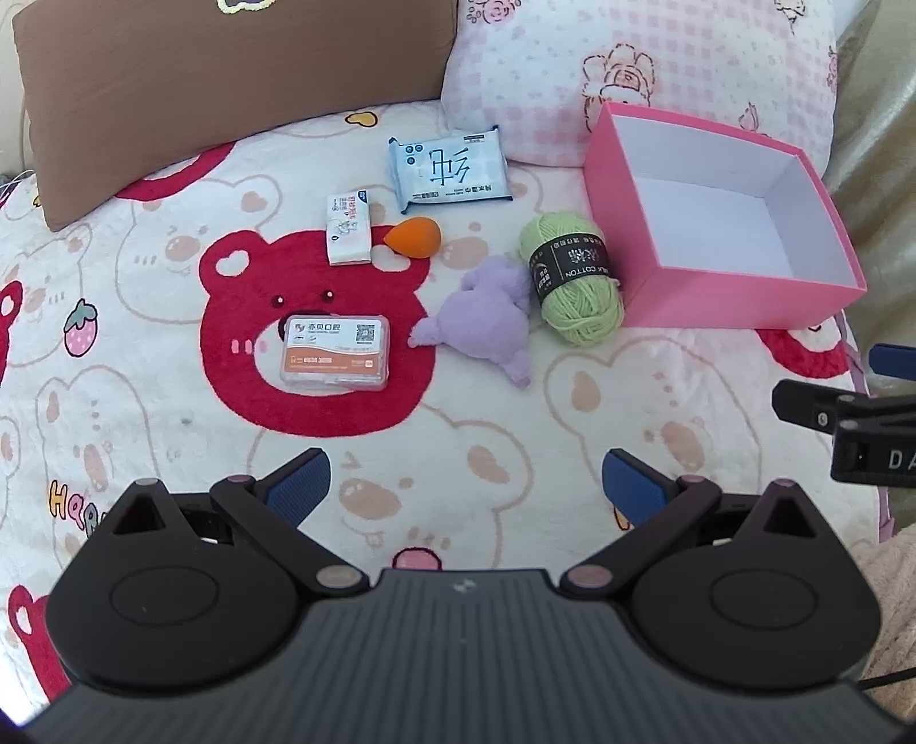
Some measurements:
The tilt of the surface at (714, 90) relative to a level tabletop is 50 deg.
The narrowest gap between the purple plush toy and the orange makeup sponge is 40 millimeters.
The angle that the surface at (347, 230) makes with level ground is 7 deg.
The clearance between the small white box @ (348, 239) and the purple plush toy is 83 millimeters.
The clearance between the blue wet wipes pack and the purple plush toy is 81 millimeters.
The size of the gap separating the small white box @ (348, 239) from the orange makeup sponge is 13 millimeters.
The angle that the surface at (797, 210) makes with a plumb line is 2 deg.
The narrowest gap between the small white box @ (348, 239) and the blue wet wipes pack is 31 millimeters.
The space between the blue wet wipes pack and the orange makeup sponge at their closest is 30 millimeters.
